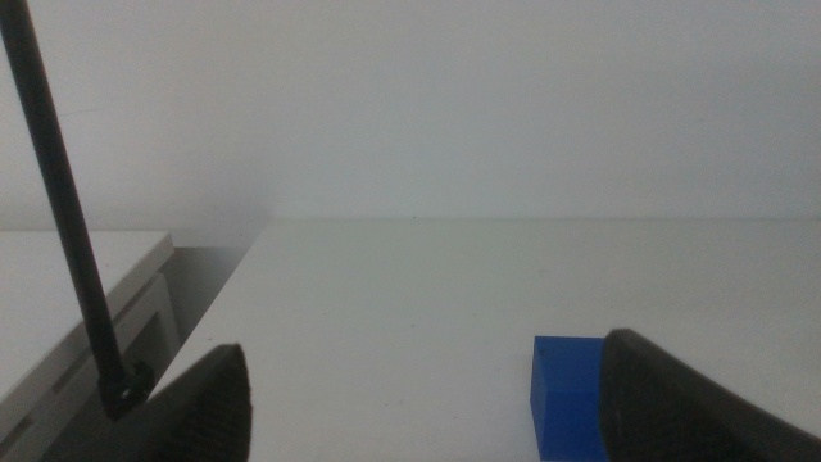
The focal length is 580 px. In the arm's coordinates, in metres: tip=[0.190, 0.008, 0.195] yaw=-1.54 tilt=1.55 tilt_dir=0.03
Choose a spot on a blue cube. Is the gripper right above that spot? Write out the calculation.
Blue cube: at (567, 397)
Where the gripper would land: below the image
Gap right in the image ≈ 0.075 m
Gap up in the image ≈ 0.148 m
Image right, in the arm's axes = (cos(yaw), sin(yaw)) = (cos(-1.54), sin(-1.54)) = (0.031, -1.000)
Image up, in the arm's axes = (-sin(yaw), cos(yaw)) = (1.000, 0.031)
Move = gap right × image right + gap up × image up = 0.075 × (0.031, -1.000) + 0.148 × (1.000, 0.031) = (0.150, -0.070) m
Goal = tip + move = (0.190, 0.008) + (0.150, -0.070) = (0.340, -0.062) m
Length of the move = √(0.150² + (-0.070)²) = 0.166 m
Lined up (within 0.02 m)? 0.166 ≥ 0.02, so no
